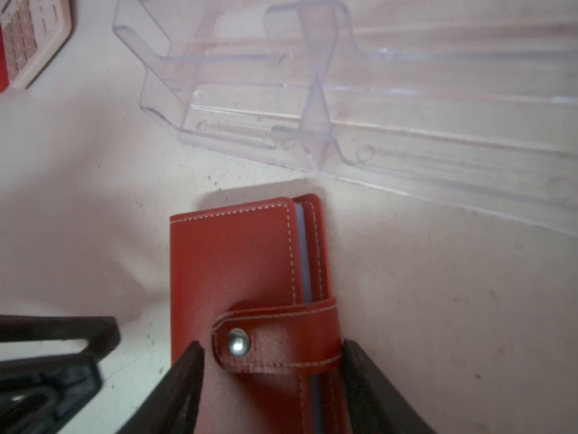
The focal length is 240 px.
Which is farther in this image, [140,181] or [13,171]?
[13,171]

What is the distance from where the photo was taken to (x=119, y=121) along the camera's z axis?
181 mm

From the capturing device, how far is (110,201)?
0.17 m

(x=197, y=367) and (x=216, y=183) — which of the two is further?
(x=216, y=183)

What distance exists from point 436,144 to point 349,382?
8.9cm

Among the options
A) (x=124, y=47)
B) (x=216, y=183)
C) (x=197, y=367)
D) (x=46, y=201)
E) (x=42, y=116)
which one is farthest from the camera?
(x=42, y=116)

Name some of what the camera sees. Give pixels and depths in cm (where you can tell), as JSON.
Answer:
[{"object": "clear acrylic stand", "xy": [386, 112]}, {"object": "card holder", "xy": [244, 270], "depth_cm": 9.6}]

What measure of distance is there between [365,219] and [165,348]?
0.430 ft

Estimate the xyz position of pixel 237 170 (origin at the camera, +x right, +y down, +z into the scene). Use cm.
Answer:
(-2.9, -2.4, 13.2)

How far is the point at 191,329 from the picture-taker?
0.328 ft

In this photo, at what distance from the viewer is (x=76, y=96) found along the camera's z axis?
0.710ft

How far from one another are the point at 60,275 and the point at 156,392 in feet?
0.65

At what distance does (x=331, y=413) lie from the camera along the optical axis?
89 millimetres

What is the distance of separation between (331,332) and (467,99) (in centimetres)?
9.4

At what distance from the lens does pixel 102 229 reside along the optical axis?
17.3cm

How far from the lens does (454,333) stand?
0.09 m

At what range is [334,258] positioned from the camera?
0.11 metres

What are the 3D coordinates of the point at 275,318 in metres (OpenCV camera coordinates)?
(-0.005, 0.033, 0.084)
